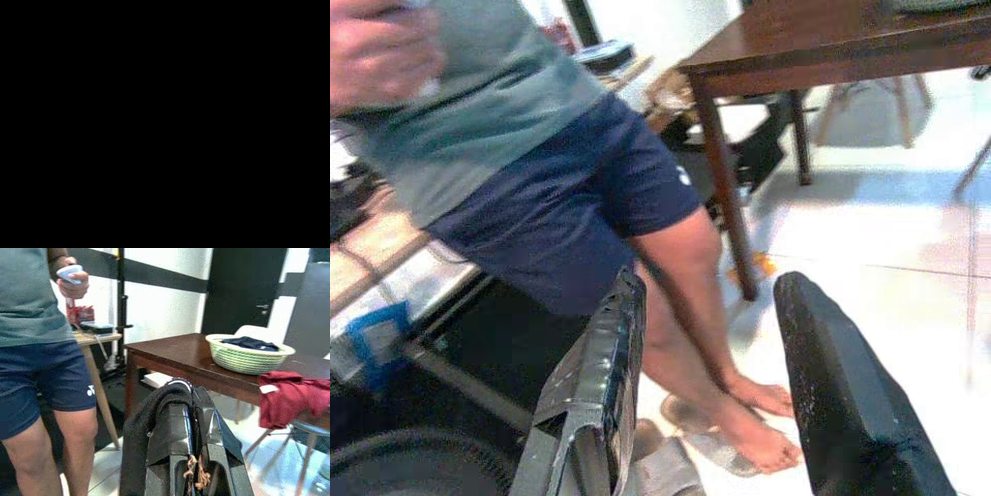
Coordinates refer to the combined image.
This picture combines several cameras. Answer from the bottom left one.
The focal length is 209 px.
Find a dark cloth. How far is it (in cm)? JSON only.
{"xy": [137, 444], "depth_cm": 9.8}
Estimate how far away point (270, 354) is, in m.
0.573
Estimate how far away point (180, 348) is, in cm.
90.8
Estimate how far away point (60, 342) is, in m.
0.584
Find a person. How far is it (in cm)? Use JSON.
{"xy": [36, 351], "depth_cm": 54.3}
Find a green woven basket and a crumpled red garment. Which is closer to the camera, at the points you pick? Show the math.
Green woven basket: pixel (248, 359), depth ~ 60.5 cm
Crumpled red garment: pixel (289, 397), depth ~ 51.5 cm
Depths: 51.5 < 60.5
Closer to the camera: crumpled red garment
